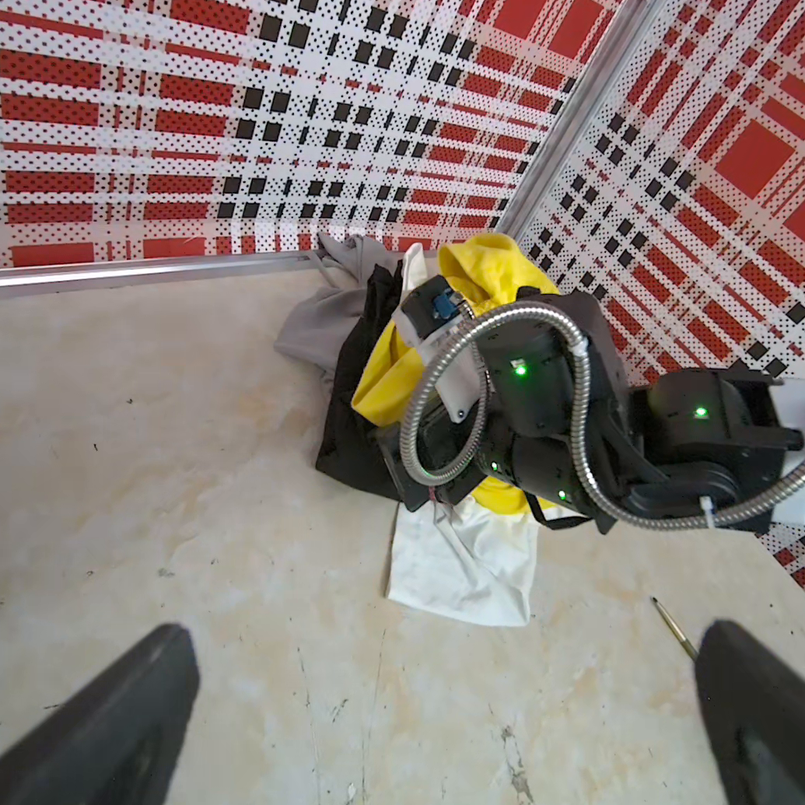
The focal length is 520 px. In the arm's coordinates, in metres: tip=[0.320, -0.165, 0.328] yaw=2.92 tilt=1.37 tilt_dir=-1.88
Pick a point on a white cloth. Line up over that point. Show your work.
White cloth: at (456, 572)
Going straight down, the gripper lands: below the picture
Error right in the picture ≈ 0.147 m
Error up in the picture ≈ 0.208 m
Picture right, in the arm's axes = (cos(yaw), sin(yaw)) = (cos(2.92), sin(2.92)) = (-0.976, 0.220)
Picture up, in the arm's axes = (-sin(yaw), cos(yaw)) = (-0.220, -0.976)
Move = error right × picture right + error up × picture up = 0.147 × (-0.976, 0.220) + 0.208 × (-0.220, -0.976) = (-0.189, -0.171) m
Target = tip + move = (0.320, -0.165) + (-0.189, -0.171) = (0.131, -0.336) m
Distance to move = √((-0.189)² + (-0.171)²) = 0.255 m
Already lined up (within 0.02 m)? 0.255 ≥ 0.02, so no
